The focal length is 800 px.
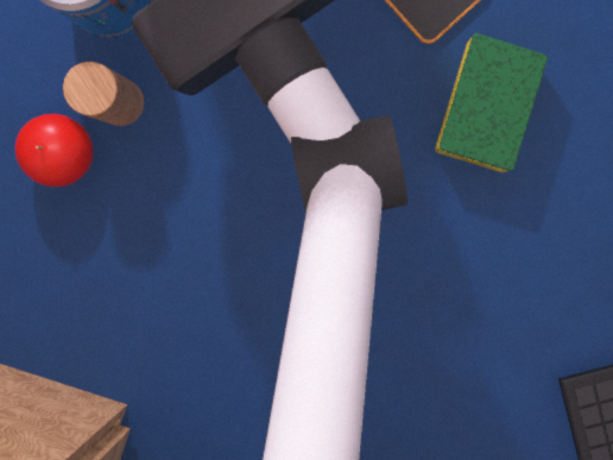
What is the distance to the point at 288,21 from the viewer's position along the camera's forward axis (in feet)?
1.836

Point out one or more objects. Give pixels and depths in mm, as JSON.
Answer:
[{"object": "sponge", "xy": [491, 104], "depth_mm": 669}, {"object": "cylinder", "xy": [102, 94], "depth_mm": 642}]

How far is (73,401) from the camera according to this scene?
700 mm

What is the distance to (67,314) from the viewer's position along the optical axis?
734 mm

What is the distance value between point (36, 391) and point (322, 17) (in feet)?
1.335

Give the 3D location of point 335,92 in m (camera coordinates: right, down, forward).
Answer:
(0.021, -0.097, 0.561)

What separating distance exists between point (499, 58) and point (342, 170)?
0.219 metres

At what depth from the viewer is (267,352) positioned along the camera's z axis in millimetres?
725

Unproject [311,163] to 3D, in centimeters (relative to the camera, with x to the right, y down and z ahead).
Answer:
(0.4, -4.5, 54.1)

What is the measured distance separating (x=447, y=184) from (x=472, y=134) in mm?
58

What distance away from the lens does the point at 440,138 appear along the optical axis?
0.687 meters

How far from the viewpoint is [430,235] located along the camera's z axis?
713 mm

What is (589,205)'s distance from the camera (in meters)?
0.704

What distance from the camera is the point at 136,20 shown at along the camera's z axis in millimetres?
576

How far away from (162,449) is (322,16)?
0.416m
